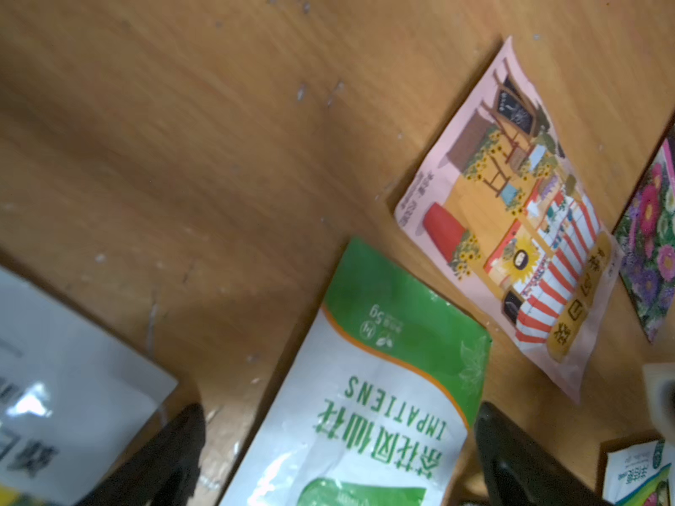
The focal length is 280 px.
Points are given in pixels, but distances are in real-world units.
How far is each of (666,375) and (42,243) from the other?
0.230 m

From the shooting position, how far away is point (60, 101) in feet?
0.269

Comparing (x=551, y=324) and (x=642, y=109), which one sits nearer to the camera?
(x=551, y=324)

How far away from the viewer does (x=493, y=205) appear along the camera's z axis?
15.7 centimetres

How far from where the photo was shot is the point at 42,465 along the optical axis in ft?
0.259

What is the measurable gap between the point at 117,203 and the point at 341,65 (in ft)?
0.315

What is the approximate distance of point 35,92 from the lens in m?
0.080

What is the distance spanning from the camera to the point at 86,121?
0.277ft

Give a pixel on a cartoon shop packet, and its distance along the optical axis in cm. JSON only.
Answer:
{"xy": [523, 245], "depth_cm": 16.8}

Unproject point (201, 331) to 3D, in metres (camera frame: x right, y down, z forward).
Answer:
(-0.048, 0.026, 0.099)

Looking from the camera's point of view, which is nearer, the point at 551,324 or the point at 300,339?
the point at 300,339

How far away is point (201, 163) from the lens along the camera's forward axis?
3.83 inches

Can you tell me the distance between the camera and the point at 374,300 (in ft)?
0.409

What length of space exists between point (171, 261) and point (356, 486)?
115 mm

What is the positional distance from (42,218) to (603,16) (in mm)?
322

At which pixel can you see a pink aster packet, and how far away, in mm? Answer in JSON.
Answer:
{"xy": [664, 220], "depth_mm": 245}

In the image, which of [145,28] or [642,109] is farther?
[642,109]

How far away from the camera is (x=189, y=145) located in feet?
0.315

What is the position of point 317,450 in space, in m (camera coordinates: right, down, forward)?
(-0.008, 0.075, 0.115)
